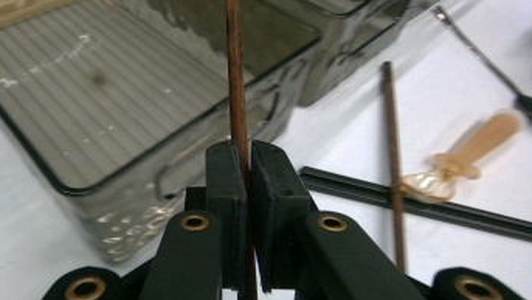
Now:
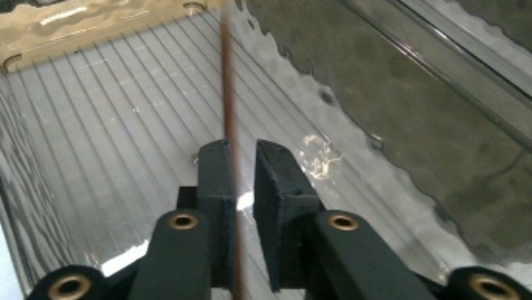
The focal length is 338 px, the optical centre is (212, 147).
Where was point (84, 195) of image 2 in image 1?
[19, 112]
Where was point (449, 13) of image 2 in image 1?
out of view
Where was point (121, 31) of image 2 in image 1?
[34, 13]
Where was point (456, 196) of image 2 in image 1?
[259, 57]
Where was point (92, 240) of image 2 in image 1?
[28, 135]
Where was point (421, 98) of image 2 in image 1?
[224, 1]
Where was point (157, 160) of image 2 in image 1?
[71, 85]
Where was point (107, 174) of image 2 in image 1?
[35, 98]
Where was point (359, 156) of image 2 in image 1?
[213, 60]
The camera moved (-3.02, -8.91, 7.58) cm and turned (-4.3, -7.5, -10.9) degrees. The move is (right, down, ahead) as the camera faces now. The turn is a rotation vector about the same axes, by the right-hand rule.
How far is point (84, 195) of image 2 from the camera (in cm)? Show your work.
In image 1: (19, 112)
Lens distortion: small
With the camera's turn undone = (19, 112) rotated by (4.3, 7.5, 10.9) degrees = (83, 59)
Parallax in y = 59 - 195 = -136 px
Pixels from centre = 59 - 147 = -88 px
Depth = (focal length * move down - pixels from centre * move ahead) / parallax = (338 * (-8.91) - (-88) * 7.58) / (-136) = (-3011.58 - (-667.04)) / (-136) = -2344.54 / (-136) = 17.2 cm
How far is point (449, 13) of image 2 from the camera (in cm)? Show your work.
In image 1: out of view, so can't triangulate
Depth by eye ≈ 27.3 cm
